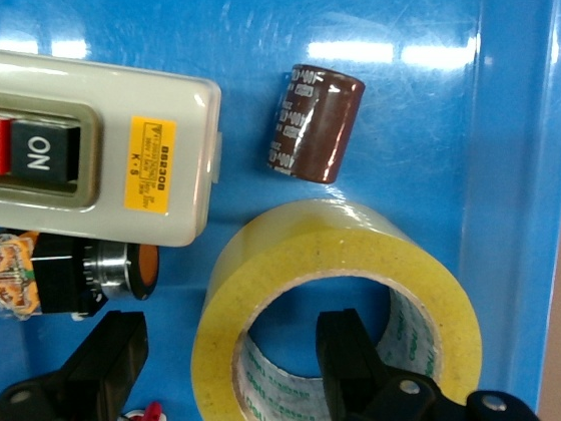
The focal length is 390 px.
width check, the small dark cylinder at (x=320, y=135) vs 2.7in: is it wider No
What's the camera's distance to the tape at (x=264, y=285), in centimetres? 13.8cm from the camera.
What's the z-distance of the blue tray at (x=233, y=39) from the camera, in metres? I'd estimate 0.164m.
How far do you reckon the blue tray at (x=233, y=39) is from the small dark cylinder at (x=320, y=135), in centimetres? Approximately 5.7cm.
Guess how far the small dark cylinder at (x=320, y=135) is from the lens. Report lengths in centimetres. 14.7cm, roughly.
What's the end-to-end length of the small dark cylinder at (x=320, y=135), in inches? Roughly 1.7in.
